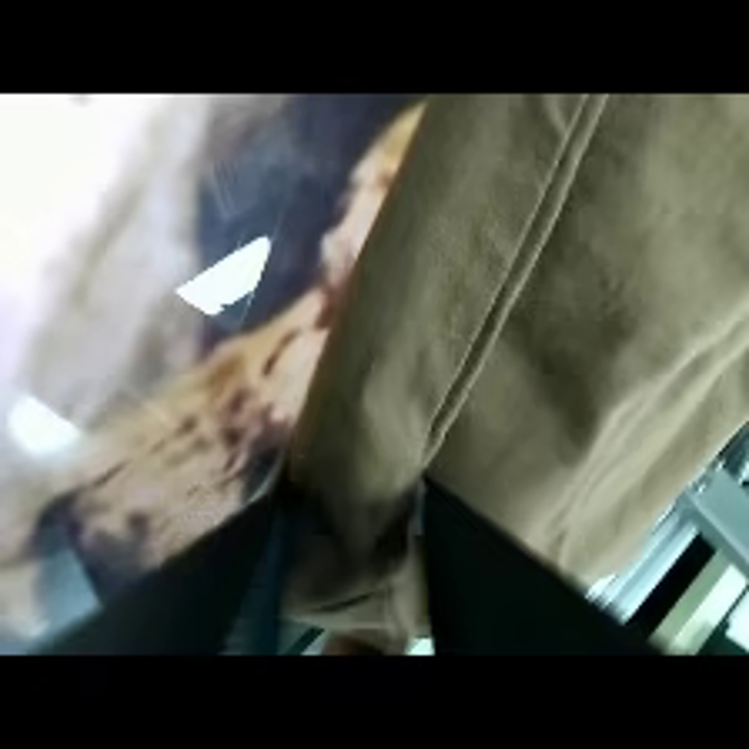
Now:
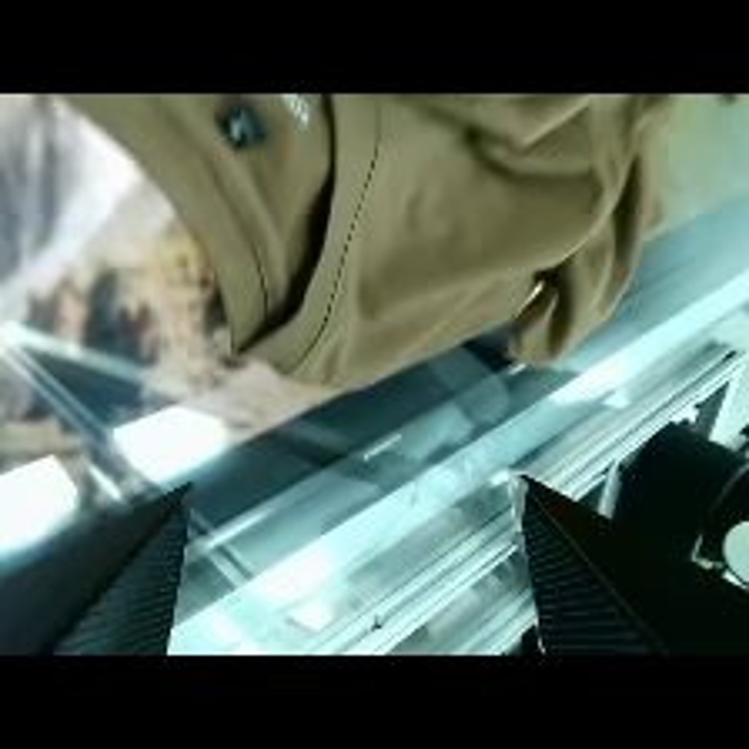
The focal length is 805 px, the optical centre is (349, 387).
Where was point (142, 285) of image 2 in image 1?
[129, 482]
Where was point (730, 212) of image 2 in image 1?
out of view
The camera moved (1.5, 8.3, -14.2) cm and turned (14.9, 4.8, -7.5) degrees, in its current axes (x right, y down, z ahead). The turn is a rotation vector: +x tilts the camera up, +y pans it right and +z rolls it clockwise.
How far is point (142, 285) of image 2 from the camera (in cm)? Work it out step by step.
In image 1: (129, 482)
Lens distortion: small
Corrected for the turn = (129, 482) rotated by (-14.9, -4.8, 7.5) degrees = (11, 674)
Shift in y = 674 - 285 = 389 px
Pixels from centre = 674 - 387 = 287 px
Depth = (focal length · move down - pixels from centre · move ahead) / shift = (805 · 8.3 - 287 · (-14.2)) / 389 = (6681.5 - (-4075.4)) / 389 = 10756.9 / 389 = 27.7 cm
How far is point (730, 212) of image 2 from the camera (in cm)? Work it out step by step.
In image 1: out of view, so can't triangulate
Depth by eye ≈ 65.9 cm
